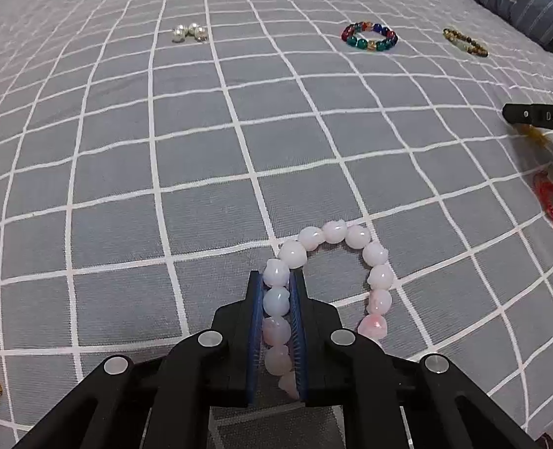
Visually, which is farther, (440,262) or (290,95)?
(290,95)

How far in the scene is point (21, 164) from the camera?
0.459 ft

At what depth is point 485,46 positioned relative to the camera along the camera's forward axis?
304 millimetres

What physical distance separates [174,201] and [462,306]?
0.15 m

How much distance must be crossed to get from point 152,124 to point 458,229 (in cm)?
18.6

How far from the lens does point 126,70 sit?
188 mm

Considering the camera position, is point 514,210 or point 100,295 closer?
point 100,295

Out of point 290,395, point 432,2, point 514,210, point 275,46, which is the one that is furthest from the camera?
point 432,2

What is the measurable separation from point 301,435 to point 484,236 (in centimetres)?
14.1

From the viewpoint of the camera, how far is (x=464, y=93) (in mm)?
217

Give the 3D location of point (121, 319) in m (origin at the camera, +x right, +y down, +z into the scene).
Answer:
(-0.064, 0.040, 0.111)

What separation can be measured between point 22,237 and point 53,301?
44 millimetres

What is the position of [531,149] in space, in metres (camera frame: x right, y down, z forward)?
(0.233, -0.065, 0.198)

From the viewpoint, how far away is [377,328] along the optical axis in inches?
4.57

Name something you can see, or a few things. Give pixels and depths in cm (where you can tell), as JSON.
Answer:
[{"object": "grey checked bedspread", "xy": [129, 162], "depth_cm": 14.8}, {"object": "pink bead bracelet", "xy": [329, 234]}]

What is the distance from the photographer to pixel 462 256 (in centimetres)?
14.0

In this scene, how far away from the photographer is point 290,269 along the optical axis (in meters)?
0.13

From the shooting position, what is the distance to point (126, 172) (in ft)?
0.48
